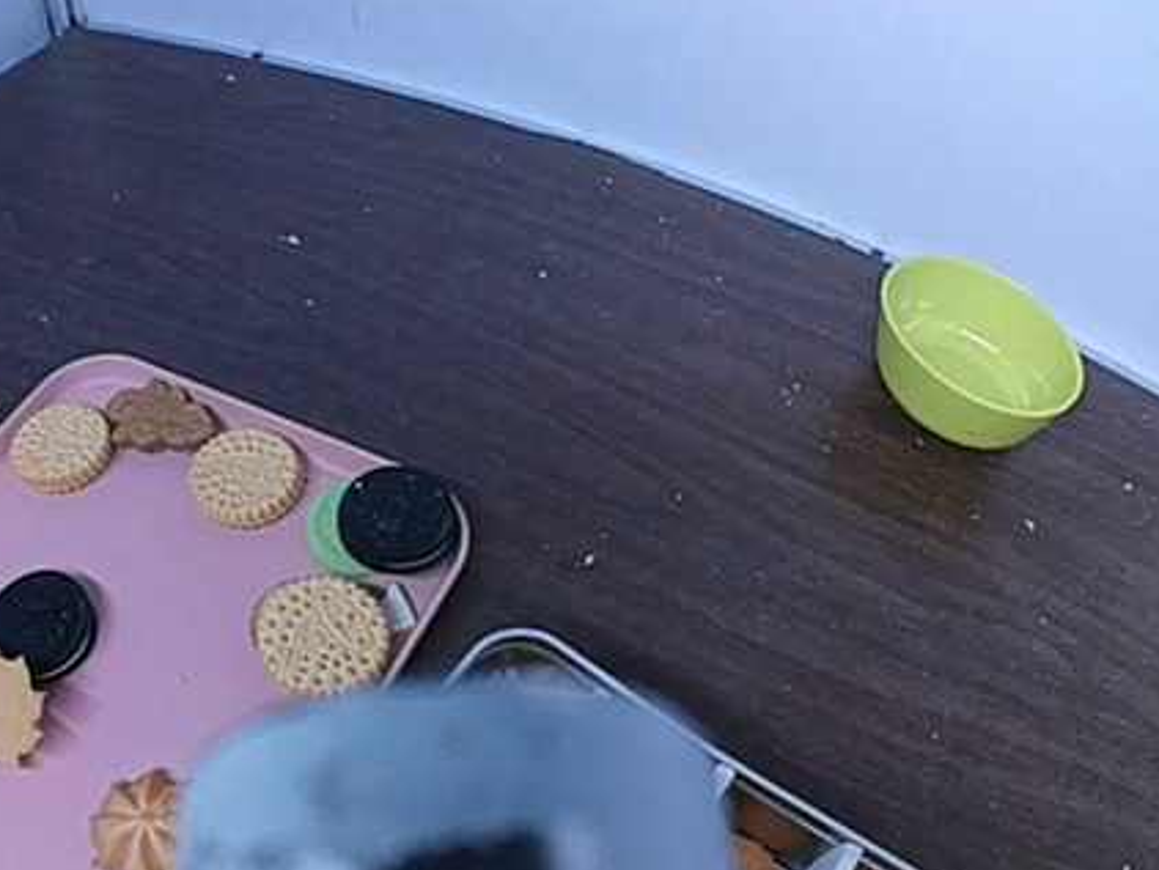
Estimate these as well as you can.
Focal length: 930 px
Operator: Depth of the whole yellow-green bowl from the viewer? No need to be exact.
Robot: 0.44 m
Operator: Give me the direct distance from the whole yellow-green bowl at (979, 363) to the tan cookie at (248, 473). No need to be exact.
Robot: 0.37 m
Operator: In the real world, how wide is the tan cookie at (248, 473)? No need to be exact.
Robot: 0.05 m
